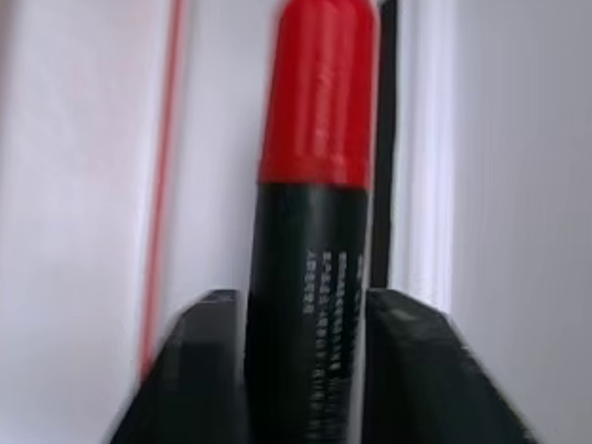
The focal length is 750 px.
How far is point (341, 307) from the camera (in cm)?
11.3
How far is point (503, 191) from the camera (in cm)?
14.1
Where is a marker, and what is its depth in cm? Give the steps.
Pixel: (307, 256)
Endpoints: (250, 296), (360, 306)
Size in pixels = √((360 - 250)² + (306 - 296)²) = 110 px
Actual size ≈ 1.7 cm
Distance from the camera = focal length · actual size / size in pixels = 750 · 1.7 / 110 = 11.6 cm
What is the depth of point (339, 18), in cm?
12.0
